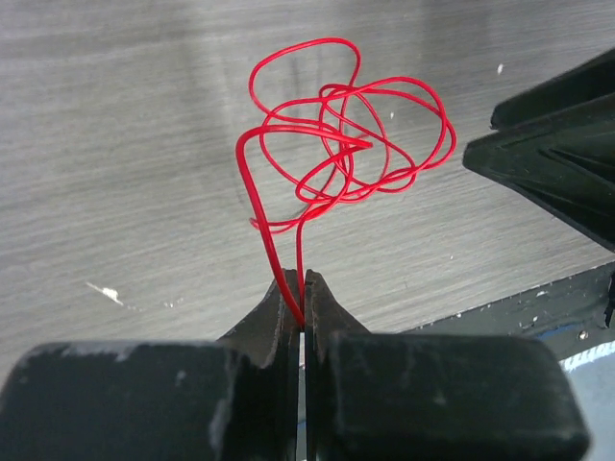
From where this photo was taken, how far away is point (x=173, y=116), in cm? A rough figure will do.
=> ~19cm
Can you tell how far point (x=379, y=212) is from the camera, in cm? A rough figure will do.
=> ~25cm
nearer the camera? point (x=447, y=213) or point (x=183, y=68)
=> point (x=183, y=68)
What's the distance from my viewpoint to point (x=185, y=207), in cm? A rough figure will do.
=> ~21cm
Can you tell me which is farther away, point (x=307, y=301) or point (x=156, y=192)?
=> point (x=156, y=192)
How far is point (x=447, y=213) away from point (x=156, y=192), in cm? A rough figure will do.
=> ~20cm
